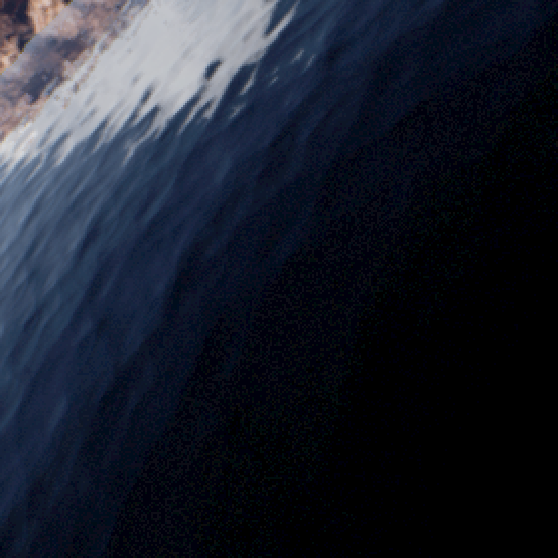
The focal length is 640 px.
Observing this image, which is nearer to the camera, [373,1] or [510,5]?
[510,5]

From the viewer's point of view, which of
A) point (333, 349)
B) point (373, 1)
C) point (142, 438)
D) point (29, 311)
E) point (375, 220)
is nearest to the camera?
point (333, 349)

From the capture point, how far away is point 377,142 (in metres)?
36.7

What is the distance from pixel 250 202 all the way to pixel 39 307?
25.9 metres

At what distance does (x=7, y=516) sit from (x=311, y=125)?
3089 centimetres

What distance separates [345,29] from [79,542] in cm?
3747

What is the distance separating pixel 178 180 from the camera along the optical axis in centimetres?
5432

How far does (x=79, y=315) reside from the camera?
175 feet

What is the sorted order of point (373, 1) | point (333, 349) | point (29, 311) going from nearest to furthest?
1. point (333, 349)
2. point (373, 1)
3. point (29, 311)

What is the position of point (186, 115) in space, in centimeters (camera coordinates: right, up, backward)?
(-820, 1547, -6125)

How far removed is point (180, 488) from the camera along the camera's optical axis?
33.5 metres

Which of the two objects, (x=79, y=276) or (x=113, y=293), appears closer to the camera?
(x=113, y=293)

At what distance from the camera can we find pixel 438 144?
32598mm

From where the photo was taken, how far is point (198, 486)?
32.6 meters

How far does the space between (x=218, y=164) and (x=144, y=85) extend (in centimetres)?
3084

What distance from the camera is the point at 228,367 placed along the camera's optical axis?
117 ft

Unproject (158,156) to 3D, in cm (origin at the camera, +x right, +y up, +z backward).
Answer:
(-1050, 1149, -6056)

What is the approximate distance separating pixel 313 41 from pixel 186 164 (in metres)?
14.6

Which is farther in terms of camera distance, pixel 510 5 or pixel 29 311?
pixel 29 311

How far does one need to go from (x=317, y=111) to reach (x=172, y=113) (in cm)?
2453

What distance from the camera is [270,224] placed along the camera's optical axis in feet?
132

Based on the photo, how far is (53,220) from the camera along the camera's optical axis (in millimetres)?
71375

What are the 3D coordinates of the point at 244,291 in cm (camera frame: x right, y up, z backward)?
(-171, -50, -3852)
